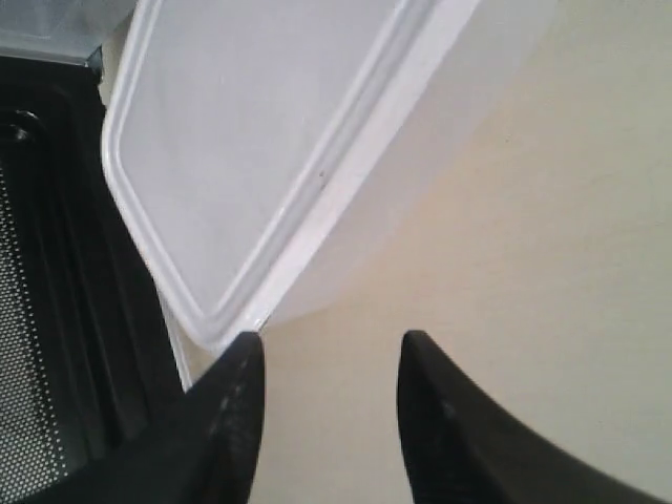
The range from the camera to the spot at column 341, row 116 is 16 cm.
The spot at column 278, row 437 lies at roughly 28 cm from the camera.
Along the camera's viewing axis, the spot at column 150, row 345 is 31 cm out.
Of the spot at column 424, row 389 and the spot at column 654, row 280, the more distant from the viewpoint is the spot at column 654, row 280.
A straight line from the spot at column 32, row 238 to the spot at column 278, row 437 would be 18 cm long.
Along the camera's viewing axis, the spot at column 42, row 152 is 33 cm out.
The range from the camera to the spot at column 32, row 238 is 31 cm.
